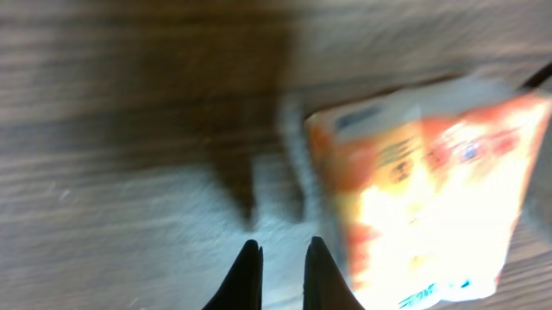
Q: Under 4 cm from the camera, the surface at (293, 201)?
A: no
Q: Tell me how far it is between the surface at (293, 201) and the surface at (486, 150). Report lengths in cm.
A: Looks like 5.8 cm.
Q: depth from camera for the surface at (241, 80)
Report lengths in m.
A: About 0.077 m from the camera.
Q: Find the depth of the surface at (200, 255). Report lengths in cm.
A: Roughly 10.7 cm from the viewpoint.
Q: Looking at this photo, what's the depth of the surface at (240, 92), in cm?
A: The camera is 7.8 cm from the surface at (240, 92).
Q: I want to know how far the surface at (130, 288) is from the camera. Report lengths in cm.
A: Its depth is about 11.0 cm.
